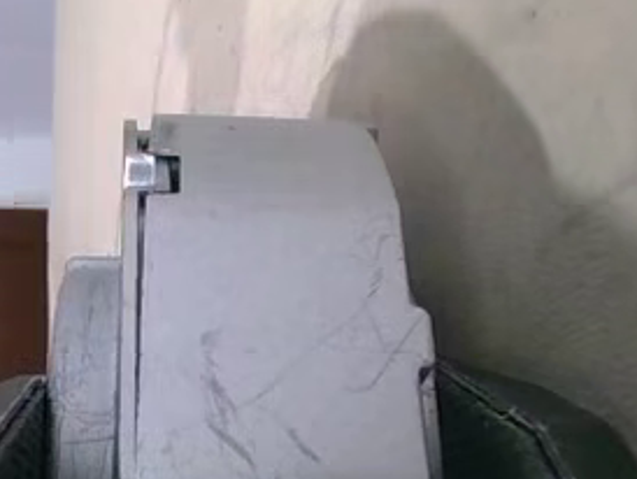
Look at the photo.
**Question:** I want to know how far point (x=545, y=289) is from point (x=335, y=36).
A) 2 cm
B) 1 cm
C) 7 cm
D) 4 cm
**Answer:** C) 7 cm

**Question:** How far back from the lens is point (x=545, y=289)?
A) 35 cm
B) 10 cm
C) 18 cm
**Answer:** B) 10 cm

**Question:** Between point (x=82, y=342) and point (x=335, y=36), which is nearer the lens?
A) point (x=335, y=36)
B) point (x=82, y=342)
**Answer:** B) point (x=82, y=342)

**Question:** What is the distance between the camera and point (x=412, y=382)?
A) 3 cm
B) 4 cm
C) 8 cm
D) 6 cm
**Answer:** C) 8 cm

**Question:** Tell me how far it is between point (x=82, y=342) and point (x=456, y=470).
A) 4 cm
B) 7 cm
C) 11 cm
**Answer:** A) 4 cm

**Question:** What's the distance to point (x=456, y=470) from the camera position?
A) 5 cm
B) 9 cm
**Answer:** B) 9 cm

